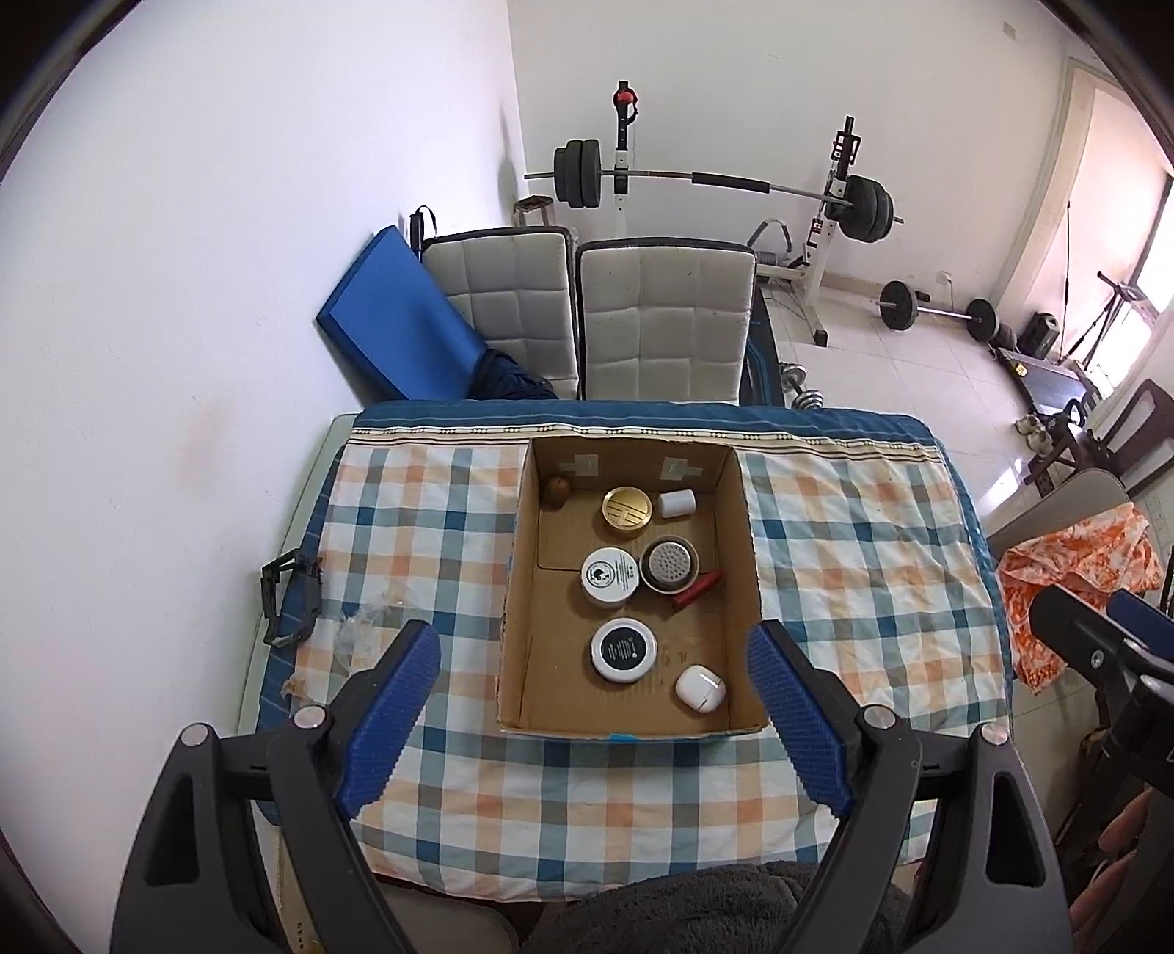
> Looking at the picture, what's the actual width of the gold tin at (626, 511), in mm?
approximately 68 millimetres
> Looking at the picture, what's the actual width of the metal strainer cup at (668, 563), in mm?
approximately 73 millimetres
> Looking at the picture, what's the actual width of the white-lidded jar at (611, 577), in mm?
approximately 71 millimetres
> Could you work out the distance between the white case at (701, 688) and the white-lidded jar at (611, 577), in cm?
approximately 17.1 centimetres
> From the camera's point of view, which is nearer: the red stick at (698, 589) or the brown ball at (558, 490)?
the red stick
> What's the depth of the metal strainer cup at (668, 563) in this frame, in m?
approximately 0.524 metres
